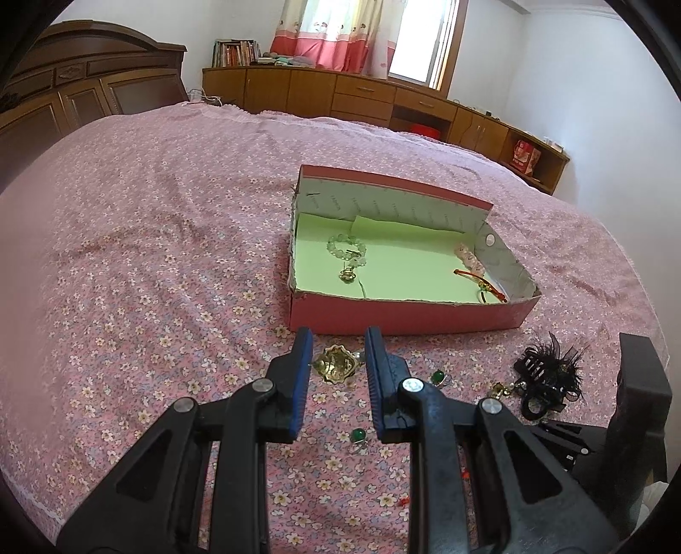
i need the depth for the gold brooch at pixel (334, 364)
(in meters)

0.115 m, roughly.

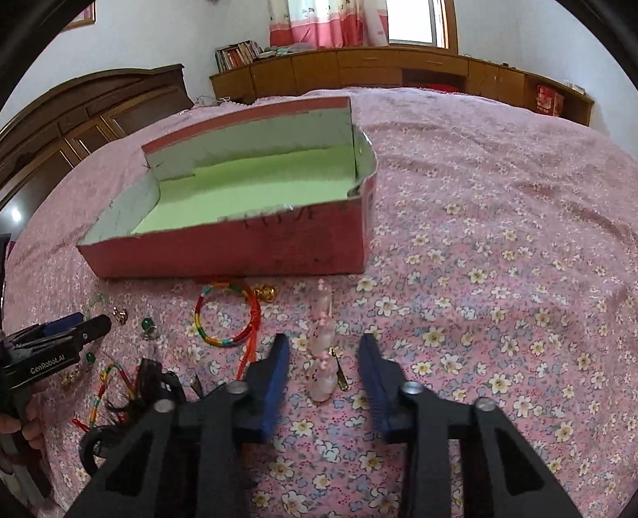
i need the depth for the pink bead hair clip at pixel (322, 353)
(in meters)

0.116 m, roughly.

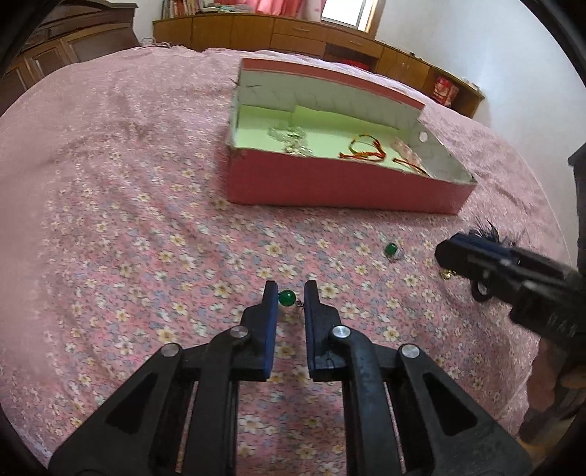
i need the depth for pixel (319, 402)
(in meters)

0.096 m, roughly.

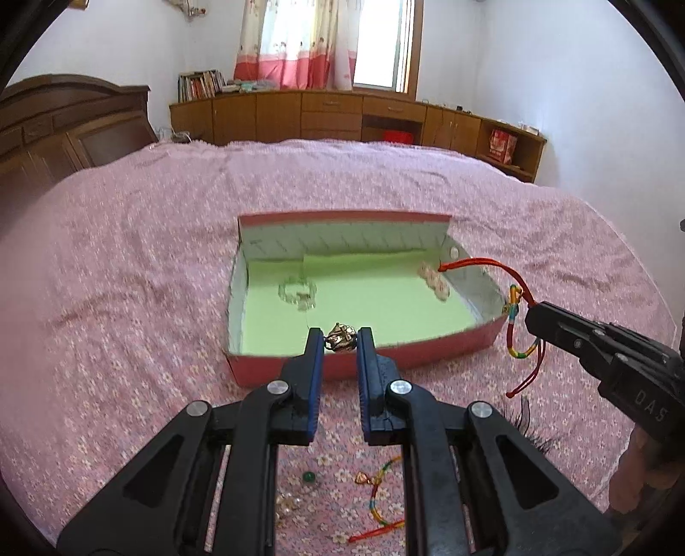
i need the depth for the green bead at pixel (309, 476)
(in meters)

0.151 m, roughly.

